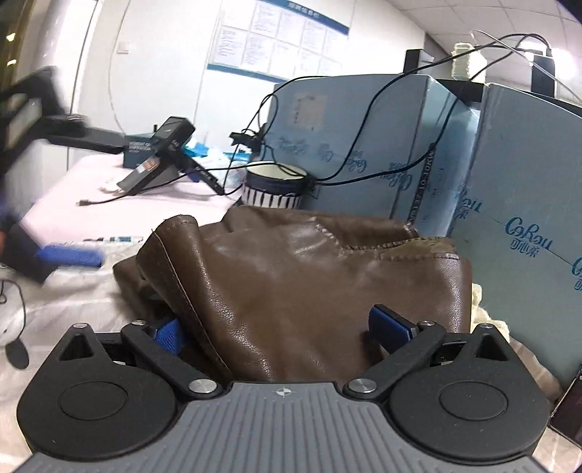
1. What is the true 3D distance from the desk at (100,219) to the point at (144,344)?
38.2 centimeters.
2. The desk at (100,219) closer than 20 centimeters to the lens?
No.
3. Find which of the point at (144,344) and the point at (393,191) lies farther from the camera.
The point at (393,191).
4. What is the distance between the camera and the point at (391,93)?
29.8 centimeters.
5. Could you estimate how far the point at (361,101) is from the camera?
34.6 centimeters.
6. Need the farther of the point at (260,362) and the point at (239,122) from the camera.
The point at (239,122).
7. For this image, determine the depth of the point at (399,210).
30.5 centimeters.
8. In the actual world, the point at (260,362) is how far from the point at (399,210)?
26.5 centimeters.
